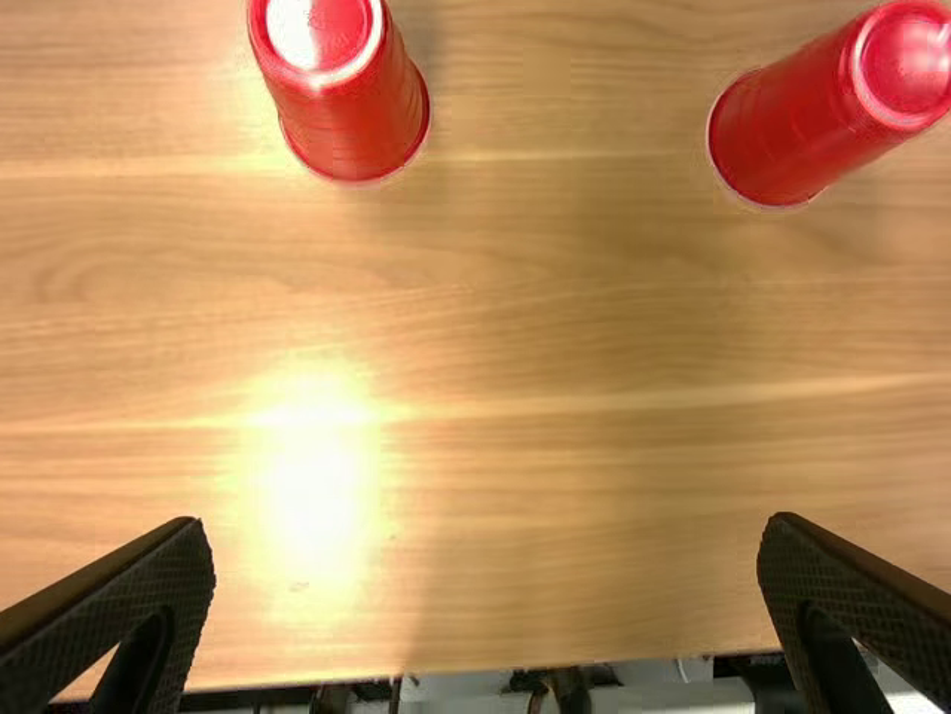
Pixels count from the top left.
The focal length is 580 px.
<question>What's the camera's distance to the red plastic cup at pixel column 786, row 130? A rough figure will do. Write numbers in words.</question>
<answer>Three hundred twenty millimetres</answer>
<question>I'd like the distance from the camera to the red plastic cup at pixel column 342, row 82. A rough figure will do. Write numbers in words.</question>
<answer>Two hundred sixty-one millimetres</answer>
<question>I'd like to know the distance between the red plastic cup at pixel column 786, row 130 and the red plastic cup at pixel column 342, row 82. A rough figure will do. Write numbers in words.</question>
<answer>Two hundred forty millimetres</answer>
